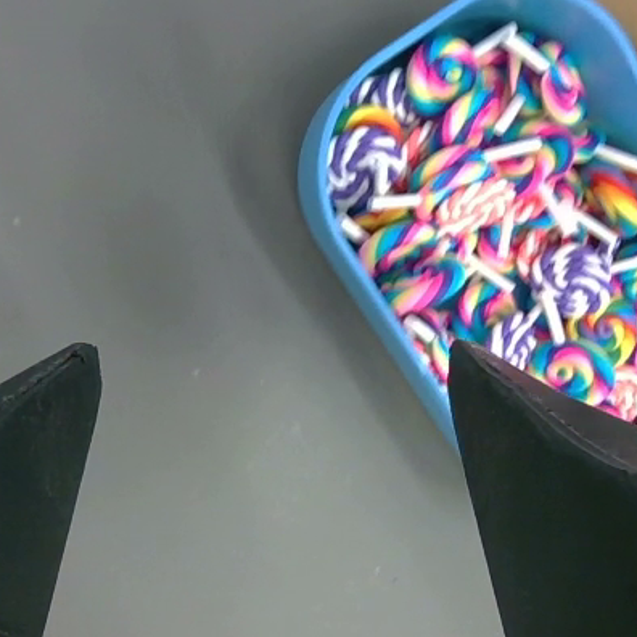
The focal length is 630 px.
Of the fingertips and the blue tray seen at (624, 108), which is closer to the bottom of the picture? the fingertips
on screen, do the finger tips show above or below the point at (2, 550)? above
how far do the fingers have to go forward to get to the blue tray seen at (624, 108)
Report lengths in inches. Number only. 3.1
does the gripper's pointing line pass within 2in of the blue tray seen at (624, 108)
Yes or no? no
